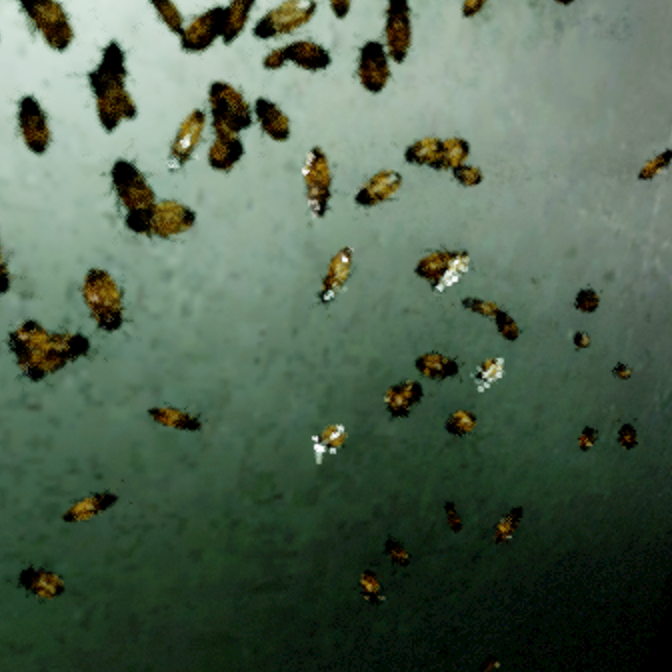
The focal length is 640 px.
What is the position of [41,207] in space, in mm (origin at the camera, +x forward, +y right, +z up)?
(419, -189, 80)

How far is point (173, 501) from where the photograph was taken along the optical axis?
52 centimetres

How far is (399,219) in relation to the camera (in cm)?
54

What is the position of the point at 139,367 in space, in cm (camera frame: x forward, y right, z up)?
(48, -15, -3)

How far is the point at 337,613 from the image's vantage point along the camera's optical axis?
0.64 m

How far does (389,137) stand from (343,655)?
52 cm

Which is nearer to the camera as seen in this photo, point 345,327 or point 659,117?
point 345,327

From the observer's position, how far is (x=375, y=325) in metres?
0.56

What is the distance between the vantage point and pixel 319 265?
0.52m

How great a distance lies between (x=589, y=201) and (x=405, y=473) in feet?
1.03

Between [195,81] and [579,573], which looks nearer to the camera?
[195,81]

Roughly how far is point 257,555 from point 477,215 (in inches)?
14.3

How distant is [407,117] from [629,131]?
9.7 inches

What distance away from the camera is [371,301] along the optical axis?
550 millimetres

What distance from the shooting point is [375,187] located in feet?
1.31

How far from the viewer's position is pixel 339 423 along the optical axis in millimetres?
571

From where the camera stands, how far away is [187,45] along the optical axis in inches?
13.0

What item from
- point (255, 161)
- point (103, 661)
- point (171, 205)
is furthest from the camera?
point (103, 661)

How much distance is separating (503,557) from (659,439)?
26 centimetres

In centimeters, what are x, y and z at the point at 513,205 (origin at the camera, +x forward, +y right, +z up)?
(59, 16, 11)

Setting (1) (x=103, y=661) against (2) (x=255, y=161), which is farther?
(1) (x=103, y=661)

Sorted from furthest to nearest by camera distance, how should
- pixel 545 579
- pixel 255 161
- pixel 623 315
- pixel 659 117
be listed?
pixel 545 579
pixel 623 315
pixel 659 117
pixel 255 161

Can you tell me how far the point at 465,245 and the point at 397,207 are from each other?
0.08m
